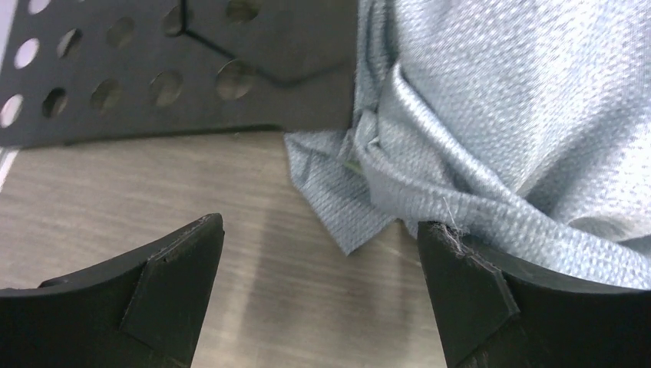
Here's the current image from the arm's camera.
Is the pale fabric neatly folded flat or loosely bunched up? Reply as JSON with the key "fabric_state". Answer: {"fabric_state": "loosely bunched up"}
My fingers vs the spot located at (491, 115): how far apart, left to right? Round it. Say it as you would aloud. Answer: Right: six centimetres
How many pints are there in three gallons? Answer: 24 pints
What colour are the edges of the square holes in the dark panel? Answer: The holes in the dark panel are not square; they are round.
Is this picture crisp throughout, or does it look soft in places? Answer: The picture looks soft and somewhat blurry in places, including on the surface at the bottom.
